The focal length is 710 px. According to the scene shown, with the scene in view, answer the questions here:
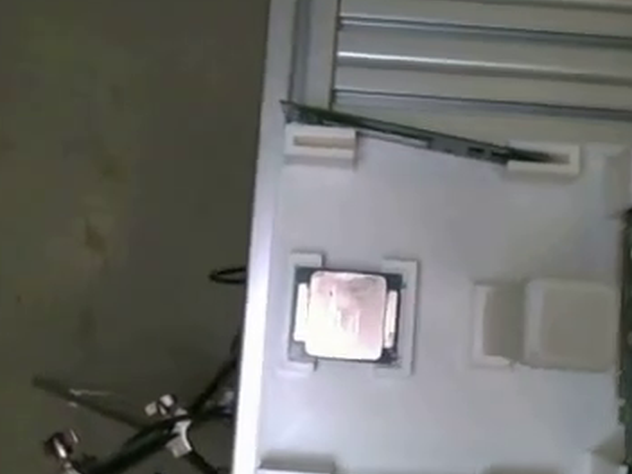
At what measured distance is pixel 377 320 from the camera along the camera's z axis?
0.340 meters

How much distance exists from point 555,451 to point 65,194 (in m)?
1.126

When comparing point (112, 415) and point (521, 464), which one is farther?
point (112, 415)

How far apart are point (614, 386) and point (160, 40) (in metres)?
1.151

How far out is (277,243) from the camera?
0.362 metres

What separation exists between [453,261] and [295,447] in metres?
0.122

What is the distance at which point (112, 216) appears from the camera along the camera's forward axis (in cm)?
128.2

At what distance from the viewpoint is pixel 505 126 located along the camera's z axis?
371mm

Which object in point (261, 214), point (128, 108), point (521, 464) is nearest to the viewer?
point (521, 464)

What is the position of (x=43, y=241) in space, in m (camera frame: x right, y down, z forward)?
(-0.482, 0.010, 1.288)

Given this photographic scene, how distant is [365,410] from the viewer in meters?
0.346

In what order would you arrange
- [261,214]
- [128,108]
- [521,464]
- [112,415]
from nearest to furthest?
1. [521,464]
2. [261,214]
3. [112,415]
4. [128,108]

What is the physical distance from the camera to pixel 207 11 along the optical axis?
1318 millimetres

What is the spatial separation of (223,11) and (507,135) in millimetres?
1042

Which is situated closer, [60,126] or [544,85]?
[544,85]

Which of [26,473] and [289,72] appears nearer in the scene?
[289,72]

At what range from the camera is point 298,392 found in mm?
350

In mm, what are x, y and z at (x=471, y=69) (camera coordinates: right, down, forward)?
(83, -89, 376)

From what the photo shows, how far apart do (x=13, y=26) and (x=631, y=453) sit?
1.346 m

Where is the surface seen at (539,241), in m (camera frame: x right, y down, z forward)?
(0.113, 0.002, 0.351)

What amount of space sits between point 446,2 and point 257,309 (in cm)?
19.1

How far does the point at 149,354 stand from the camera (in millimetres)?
1242

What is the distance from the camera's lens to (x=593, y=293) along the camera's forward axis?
0.687ft
